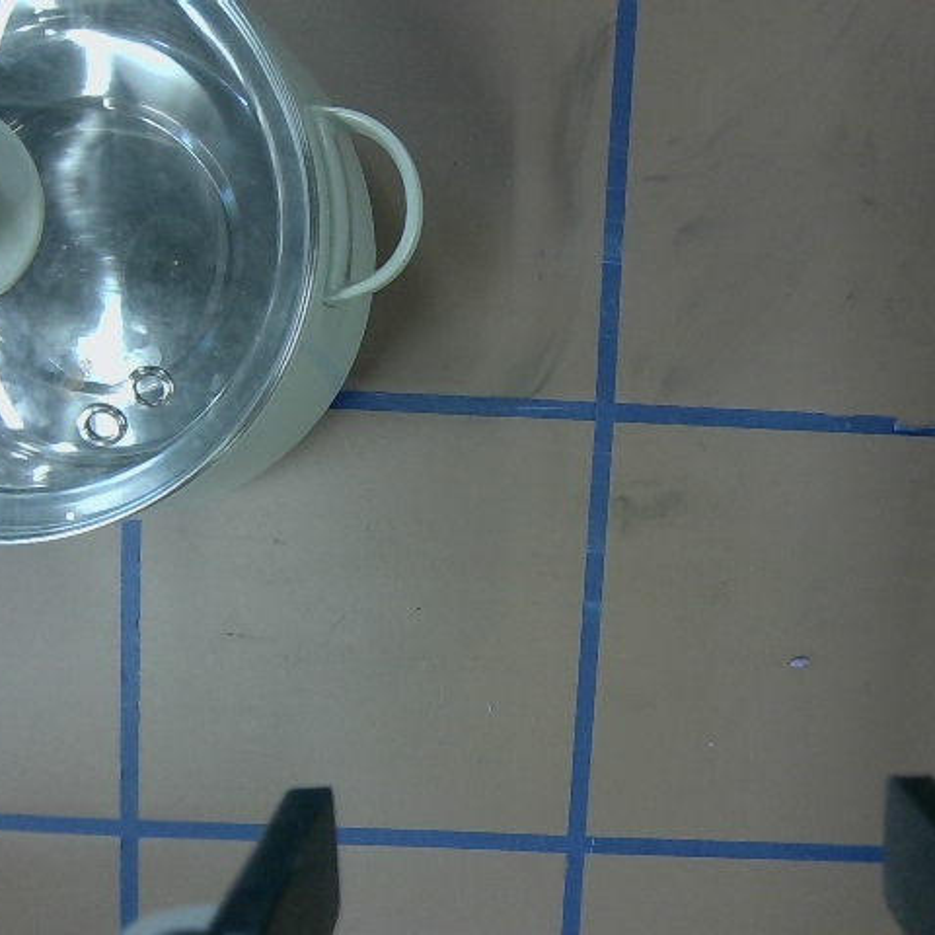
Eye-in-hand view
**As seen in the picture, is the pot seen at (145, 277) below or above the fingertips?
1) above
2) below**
1) above

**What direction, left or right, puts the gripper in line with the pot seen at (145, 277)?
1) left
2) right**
1) left

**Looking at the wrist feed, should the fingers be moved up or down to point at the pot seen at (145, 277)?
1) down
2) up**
2) up

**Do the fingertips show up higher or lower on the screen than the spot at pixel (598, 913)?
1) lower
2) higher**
2) higher

